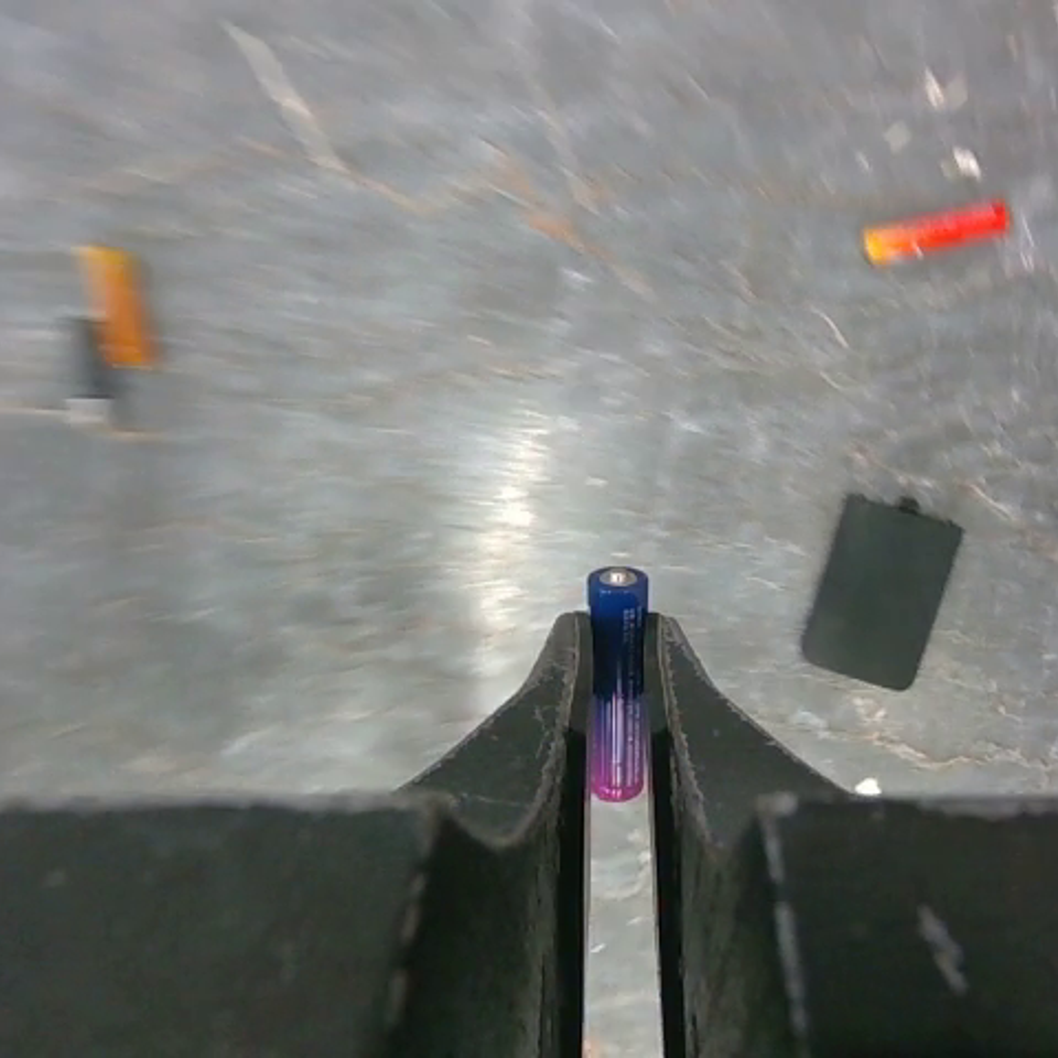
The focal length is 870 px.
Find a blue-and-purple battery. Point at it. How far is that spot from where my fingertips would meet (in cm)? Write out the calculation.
Where the fingertips would meet: pixel (617, 636), depth ~ 14.9 cm
Blue-and-purple battery: pixel (618, 684), depth ~ 14.9 cm
Ahead = object depth - fingertip depth = 14.9 - 14.9 = 0.0 cm
Right of the fingertips ~ 0.0 cm
Down from the fingertips ~ 0.8 cm
Distance = sqrt(ahead**2 + right**2 + down**2) = sqrt(0.0**2 + 0.0**2 + 0.8**2) = 0.8 cm
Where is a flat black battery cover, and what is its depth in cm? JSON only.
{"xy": [882, 589], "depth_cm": 27.6}
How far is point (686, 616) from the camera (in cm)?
29.0
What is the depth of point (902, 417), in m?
0.277
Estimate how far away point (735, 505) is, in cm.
28.6
